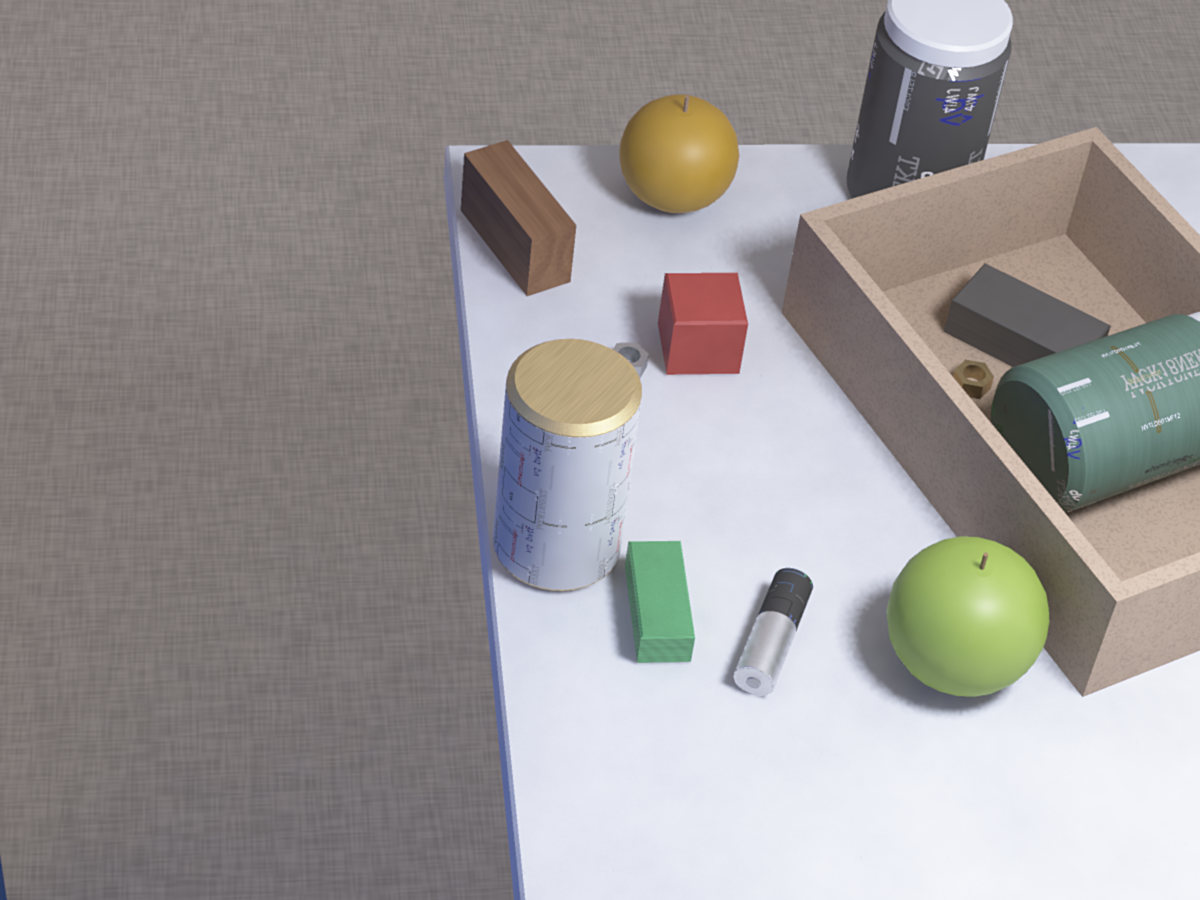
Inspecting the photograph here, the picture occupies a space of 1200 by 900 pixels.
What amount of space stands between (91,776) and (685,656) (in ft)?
3.415

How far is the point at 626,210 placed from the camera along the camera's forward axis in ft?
4.956

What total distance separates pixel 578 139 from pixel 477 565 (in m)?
0.627

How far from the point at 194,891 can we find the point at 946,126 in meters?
1.009

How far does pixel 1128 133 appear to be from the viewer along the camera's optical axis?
9.531ft

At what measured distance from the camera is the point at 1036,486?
50.46 inches

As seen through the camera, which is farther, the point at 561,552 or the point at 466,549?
the point at 466,549

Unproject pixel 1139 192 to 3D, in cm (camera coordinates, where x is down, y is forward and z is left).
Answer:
(-14.5, 144.7, -30.3)

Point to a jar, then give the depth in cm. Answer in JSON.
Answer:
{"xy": [929, 90], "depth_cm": 143.8}

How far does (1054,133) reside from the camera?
2.894 metres

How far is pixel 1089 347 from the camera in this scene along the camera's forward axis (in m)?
1.350

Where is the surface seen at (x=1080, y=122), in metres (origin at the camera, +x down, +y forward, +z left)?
(-0.371, 2.911, -0.544)

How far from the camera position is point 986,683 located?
1246 mm

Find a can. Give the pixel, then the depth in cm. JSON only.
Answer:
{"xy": [565, 463], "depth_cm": 123.3}

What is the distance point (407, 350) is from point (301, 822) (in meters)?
0.576

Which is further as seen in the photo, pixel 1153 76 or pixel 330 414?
pixel 1153 76

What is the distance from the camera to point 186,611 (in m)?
2.318

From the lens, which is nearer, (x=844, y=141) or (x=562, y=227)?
(x=562, y=227)

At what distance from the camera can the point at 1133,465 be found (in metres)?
1.332
